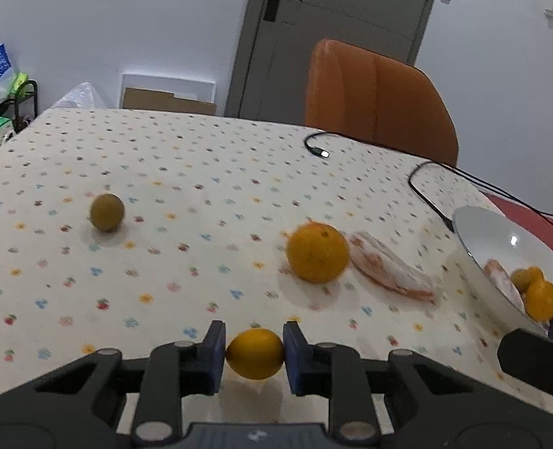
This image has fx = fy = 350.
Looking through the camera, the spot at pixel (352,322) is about 21 cm away.
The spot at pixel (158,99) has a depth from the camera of 148 cm.
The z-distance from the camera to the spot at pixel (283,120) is 168 cm.
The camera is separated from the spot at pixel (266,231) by 27 cm.
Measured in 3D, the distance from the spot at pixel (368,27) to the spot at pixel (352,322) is 167 cm.
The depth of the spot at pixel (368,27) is 147 cm.
